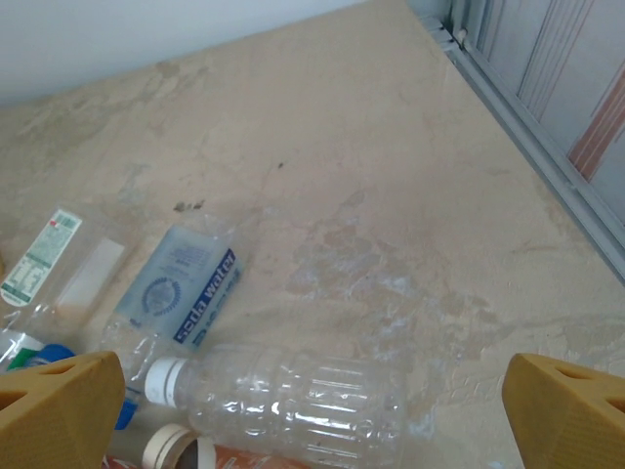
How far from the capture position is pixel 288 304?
0.311 meters

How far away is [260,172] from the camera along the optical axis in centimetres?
39.0

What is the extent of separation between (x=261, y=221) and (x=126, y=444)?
0.661 feet

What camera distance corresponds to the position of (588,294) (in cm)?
27.8

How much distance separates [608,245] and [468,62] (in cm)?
26.9

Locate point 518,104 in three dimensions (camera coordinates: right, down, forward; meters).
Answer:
(0.236, -0.145, 0.433)

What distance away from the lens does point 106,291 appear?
34.3 cm

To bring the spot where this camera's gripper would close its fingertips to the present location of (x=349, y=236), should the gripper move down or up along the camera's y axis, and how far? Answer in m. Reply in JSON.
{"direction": "up", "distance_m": 0.030}

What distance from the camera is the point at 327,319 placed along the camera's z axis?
0.981 ft

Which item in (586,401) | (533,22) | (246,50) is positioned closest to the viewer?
(586,401)

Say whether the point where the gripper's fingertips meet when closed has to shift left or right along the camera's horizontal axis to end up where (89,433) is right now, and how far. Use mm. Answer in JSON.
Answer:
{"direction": "left", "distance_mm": 48}

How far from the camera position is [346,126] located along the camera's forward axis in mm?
406

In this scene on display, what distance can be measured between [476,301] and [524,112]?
25.5 centimetres

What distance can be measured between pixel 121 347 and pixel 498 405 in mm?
254

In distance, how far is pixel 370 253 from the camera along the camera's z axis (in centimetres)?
32.3

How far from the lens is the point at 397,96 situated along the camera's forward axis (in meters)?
0.418

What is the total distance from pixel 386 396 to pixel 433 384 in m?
0.070

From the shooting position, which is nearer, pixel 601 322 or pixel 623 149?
pixel 601 322

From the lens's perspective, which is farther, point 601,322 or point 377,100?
point 377,100

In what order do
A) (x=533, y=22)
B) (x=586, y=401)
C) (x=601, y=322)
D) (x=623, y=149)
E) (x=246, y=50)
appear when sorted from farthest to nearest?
(x=246, y=50) → (x=533, y=22) → (x=623, y=149) → (x=601, y=322) → (x=586, y=401)

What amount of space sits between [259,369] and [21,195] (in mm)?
375

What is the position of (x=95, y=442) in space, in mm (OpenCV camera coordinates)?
(-47, 46, 84)

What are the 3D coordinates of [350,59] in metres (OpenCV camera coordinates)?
(0.048, -0.210, 0.464)

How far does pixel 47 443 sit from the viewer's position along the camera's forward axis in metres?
0.070

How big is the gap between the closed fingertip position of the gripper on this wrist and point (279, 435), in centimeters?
14.5

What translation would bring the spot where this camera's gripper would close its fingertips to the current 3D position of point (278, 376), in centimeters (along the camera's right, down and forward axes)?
(-1.9, 5.0, 13.0)

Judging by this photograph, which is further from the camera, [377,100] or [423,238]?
[377,100]
